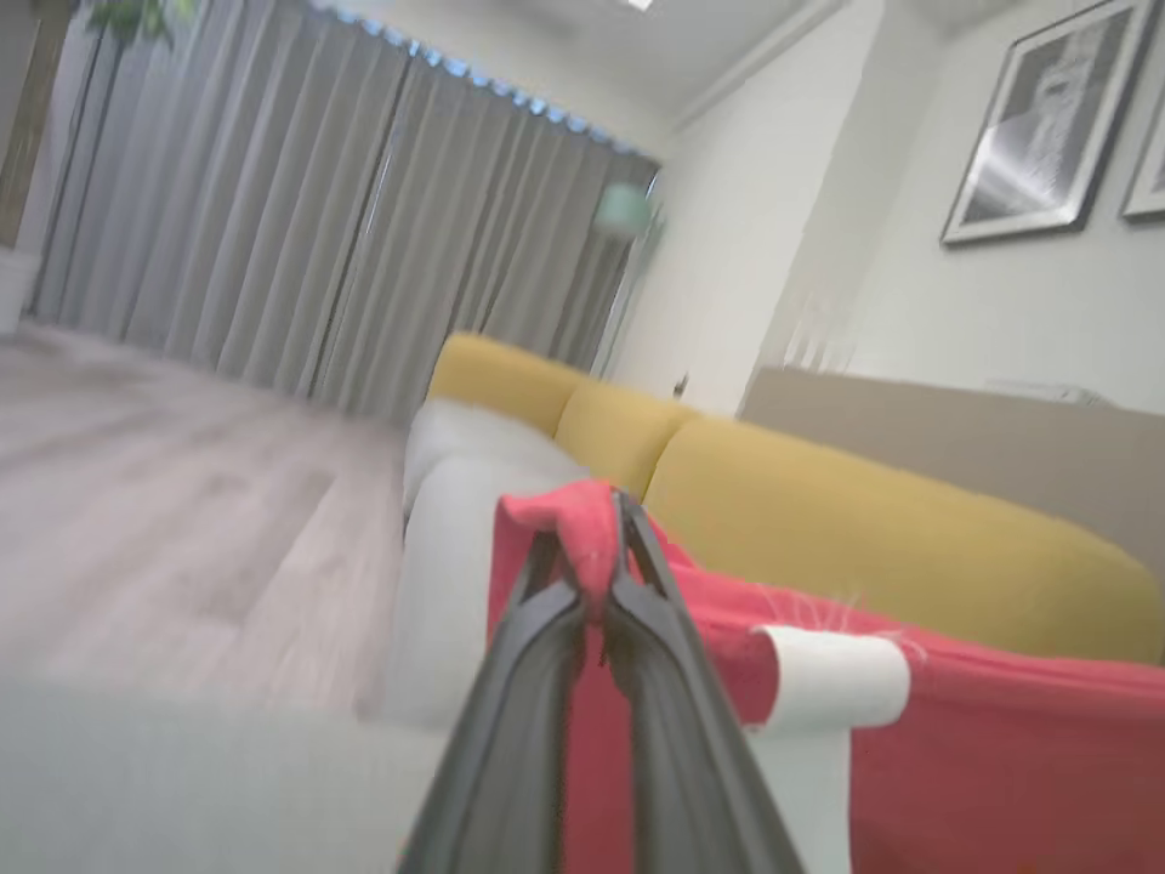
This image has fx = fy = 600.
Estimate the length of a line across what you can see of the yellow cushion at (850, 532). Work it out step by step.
Actual span ≈ 110.3 cm
Edges: (655, 474), (1164, 626)
Span in the image = √((1164 - 655)² + (626 - 474)²) = 531 px
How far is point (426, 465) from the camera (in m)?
1.713
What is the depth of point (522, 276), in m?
3.547
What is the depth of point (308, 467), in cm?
216.5
